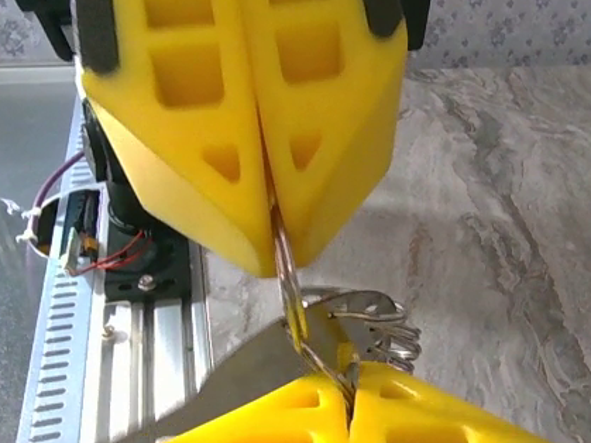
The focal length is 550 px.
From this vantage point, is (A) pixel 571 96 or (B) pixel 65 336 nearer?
(B) pixel 65 336

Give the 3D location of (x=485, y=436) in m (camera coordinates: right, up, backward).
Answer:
(0.024, -0.027, -0.068)

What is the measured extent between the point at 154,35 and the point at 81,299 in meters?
0.429

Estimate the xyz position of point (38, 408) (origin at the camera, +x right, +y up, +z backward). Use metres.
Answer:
(-0.179, -0.130, -0.407)

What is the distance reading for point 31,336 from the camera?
44.7cm

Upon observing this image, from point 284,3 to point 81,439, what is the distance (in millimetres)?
381

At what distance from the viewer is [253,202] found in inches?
3.14

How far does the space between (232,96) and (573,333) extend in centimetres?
47.4

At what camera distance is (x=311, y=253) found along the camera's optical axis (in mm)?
89

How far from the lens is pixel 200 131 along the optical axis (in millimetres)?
81

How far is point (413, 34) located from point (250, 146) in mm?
84

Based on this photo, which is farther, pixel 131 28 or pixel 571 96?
pixel 571 96

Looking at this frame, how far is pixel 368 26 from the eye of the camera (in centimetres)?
8.4

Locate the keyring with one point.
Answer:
(289, 267)

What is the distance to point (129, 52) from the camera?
8.3 cm

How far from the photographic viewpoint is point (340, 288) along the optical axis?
44.6cm

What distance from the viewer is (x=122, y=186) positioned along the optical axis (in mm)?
474

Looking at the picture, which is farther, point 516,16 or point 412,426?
point 516,16

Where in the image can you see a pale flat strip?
(213, 392)
